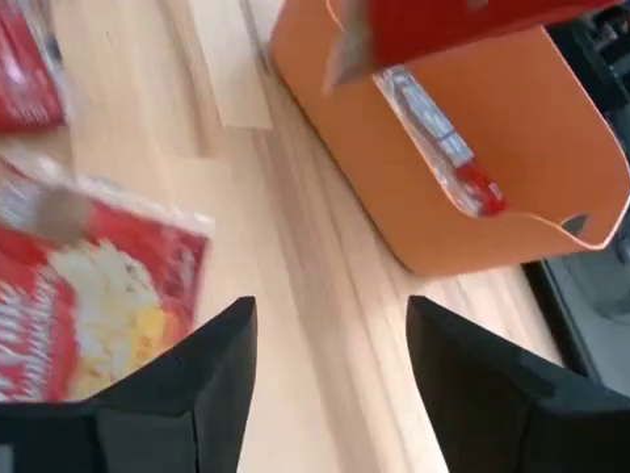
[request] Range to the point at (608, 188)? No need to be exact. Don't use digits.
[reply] thirty-three centimetres
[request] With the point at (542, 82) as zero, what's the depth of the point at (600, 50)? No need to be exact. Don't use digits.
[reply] one hundred ninety centimetres
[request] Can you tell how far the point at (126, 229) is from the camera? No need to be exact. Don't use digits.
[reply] twenty-one centimetres
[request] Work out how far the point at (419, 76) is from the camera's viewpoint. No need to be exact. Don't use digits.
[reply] forty-one centimetres
